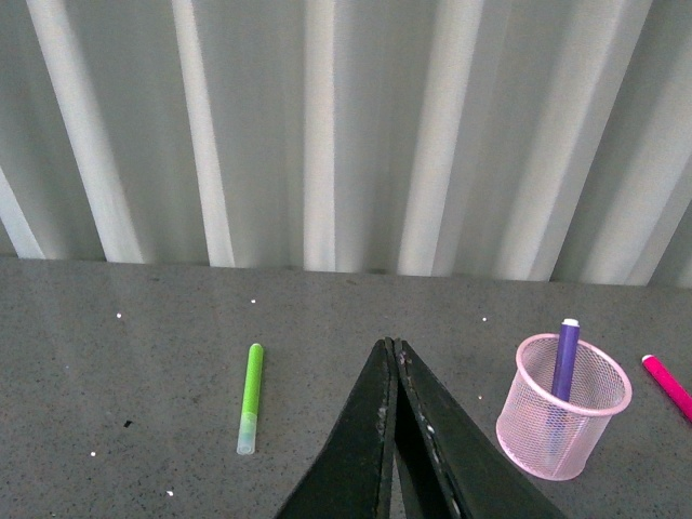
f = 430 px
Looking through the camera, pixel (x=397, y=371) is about 8.5 cm away.
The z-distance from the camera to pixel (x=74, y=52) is 48.4 cm.
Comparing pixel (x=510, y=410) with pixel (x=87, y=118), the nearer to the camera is pixel (x=510, y=410).
